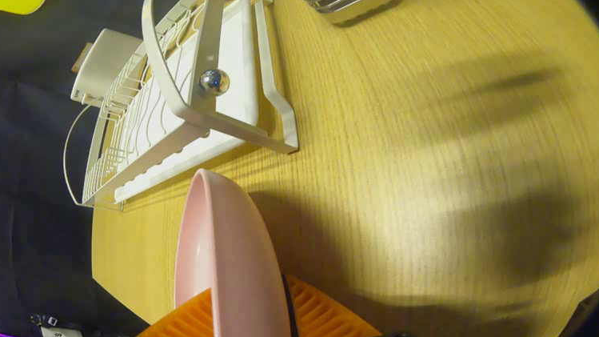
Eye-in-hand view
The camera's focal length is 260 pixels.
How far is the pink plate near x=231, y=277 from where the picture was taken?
Around 8 cm.
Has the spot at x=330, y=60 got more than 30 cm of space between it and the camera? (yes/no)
No.
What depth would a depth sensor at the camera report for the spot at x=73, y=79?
Around 69 cm.
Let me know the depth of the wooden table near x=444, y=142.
Around 12 cm.
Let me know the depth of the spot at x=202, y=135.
Around 14 cm.
